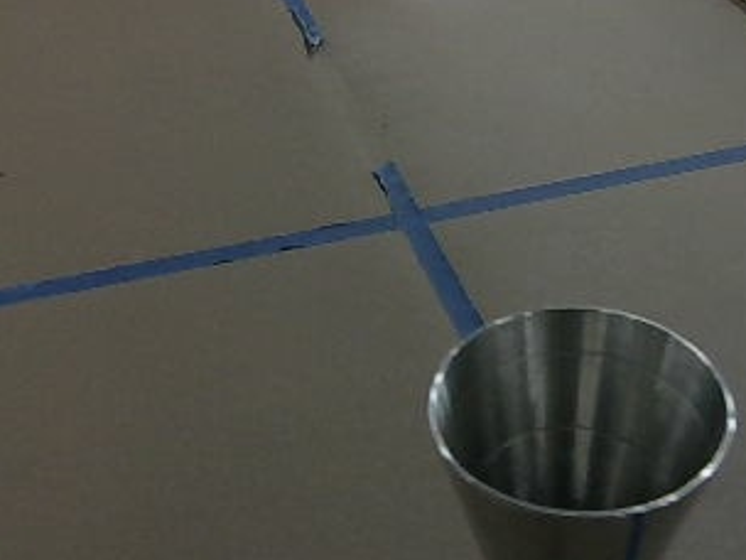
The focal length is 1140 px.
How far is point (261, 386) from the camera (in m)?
0.35
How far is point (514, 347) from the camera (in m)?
0.20
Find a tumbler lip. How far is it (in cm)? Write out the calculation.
Location: (440, 379)
Endpoints: (428, 413), (734, 413)
Apparent span = 734 − 428 = 306 px
True span ≈ 4.8 cm
Depth = focal length × true span / apparent span = 1140 × 4.8 / 306 = 17.9 cm
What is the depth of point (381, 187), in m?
0.45
